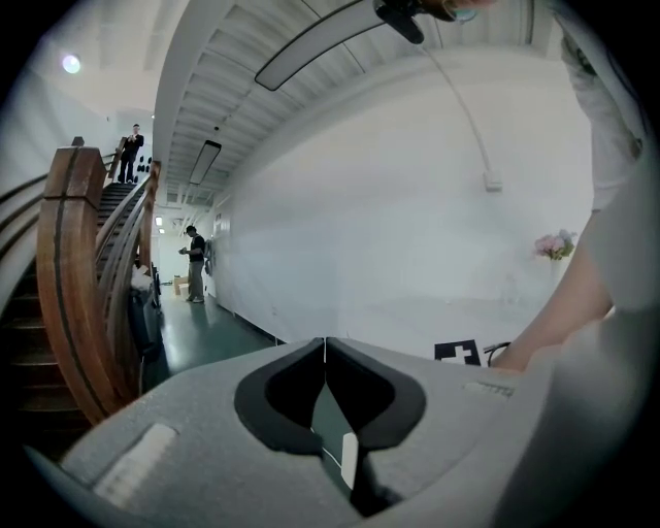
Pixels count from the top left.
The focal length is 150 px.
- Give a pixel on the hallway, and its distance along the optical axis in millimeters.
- (x=219, y=335), 1667 millimetres
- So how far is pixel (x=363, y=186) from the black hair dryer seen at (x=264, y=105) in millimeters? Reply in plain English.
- I don't see a black hair dryer.
